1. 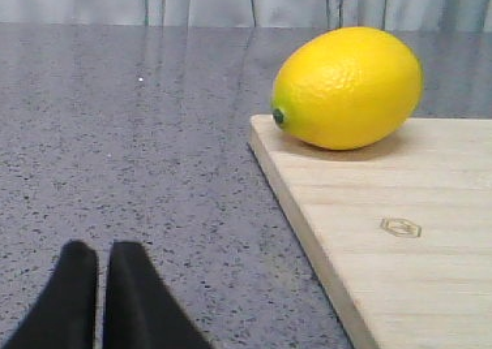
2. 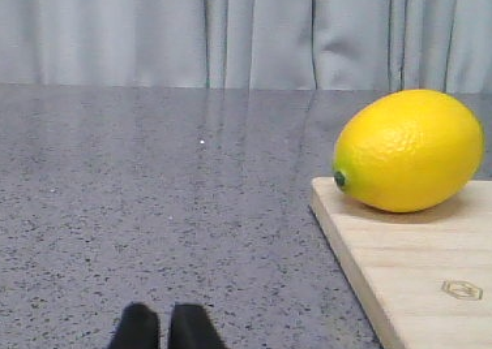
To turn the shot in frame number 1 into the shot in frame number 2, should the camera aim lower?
no
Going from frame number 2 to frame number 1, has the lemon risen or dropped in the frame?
risen
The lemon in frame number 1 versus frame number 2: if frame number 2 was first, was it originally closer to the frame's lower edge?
yes
